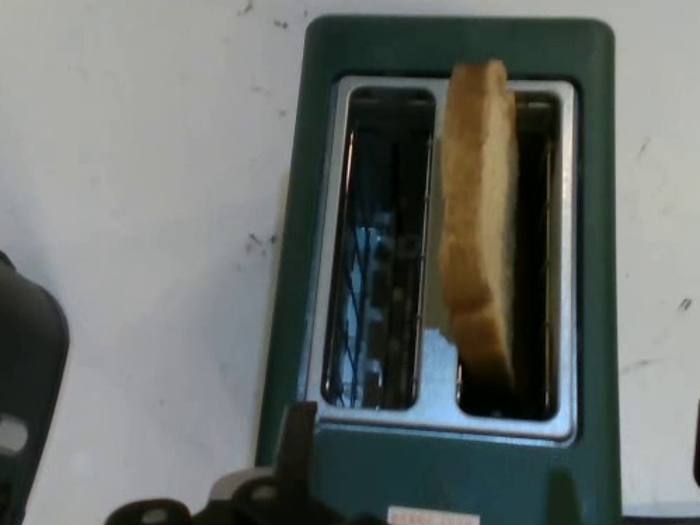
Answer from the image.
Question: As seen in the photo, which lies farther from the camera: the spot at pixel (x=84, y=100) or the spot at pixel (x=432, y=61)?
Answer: the spot at pixel (x=84, y=100)

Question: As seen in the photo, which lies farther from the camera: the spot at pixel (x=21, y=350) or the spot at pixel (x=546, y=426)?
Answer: the spot at pixel (x=21, y=350)

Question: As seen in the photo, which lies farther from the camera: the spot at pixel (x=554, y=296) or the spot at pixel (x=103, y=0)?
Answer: the spot at pixel (x=103, y=0)

